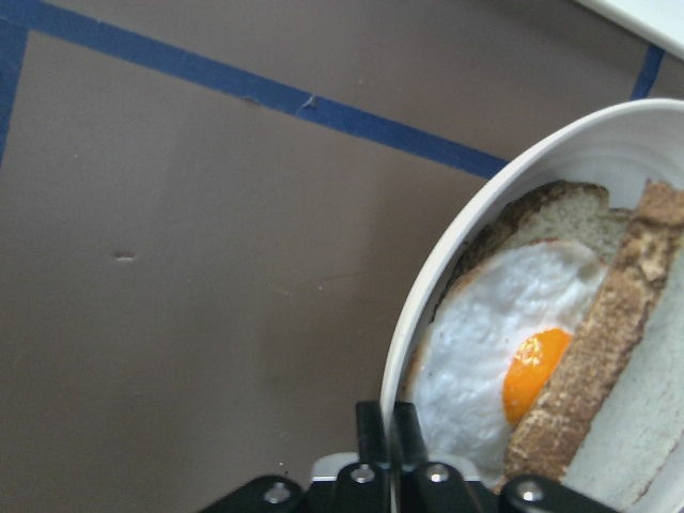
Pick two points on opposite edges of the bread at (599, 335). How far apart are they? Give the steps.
Real size ~ 1.7 cm
Edges: (580, 325), (630, 353)
Size in the image = sqrt((630 - 580)**2 + (353 - 325)**2) = 57 px
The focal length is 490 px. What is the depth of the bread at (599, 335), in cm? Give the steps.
Depth = focal length * real size / size in the image = 490 * 1.7 / 57 = 14.6 cm
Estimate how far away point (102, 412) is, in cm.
20.0
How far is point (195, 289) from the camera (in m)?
0.200
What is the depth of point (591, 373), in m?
0.153
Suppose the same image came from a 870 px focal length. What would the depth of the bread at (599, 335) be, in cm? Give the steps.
Depth = focal length * real size / size in the image = 870 * 1.7 / 57 = 25.9 cm
